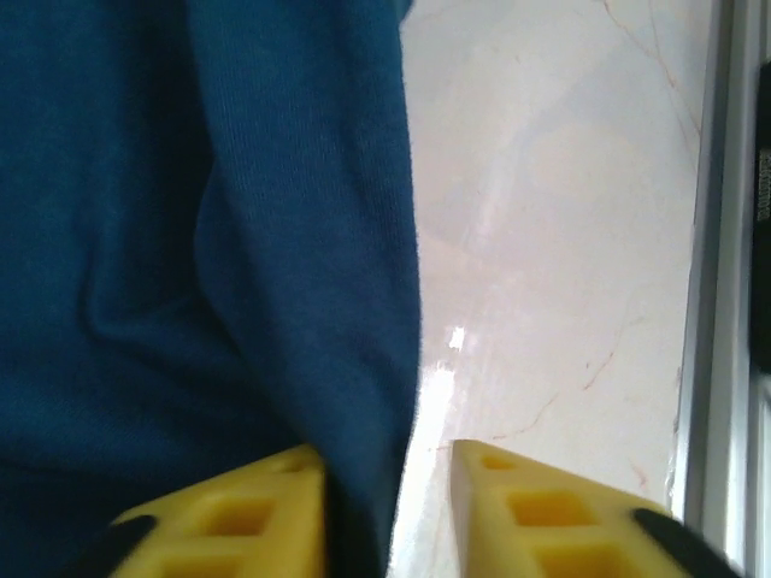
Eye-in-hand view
Q1. how far left or right do the fingers have to go to be in line with the rail at (723, 301)
Use inches. Digits only. Use signs: + is right.
A1. +5.9

Q2. I need the approach-axis distance from the fingertips to the rail at (723, 301). Use inches. Digits only.
A2. 4.8

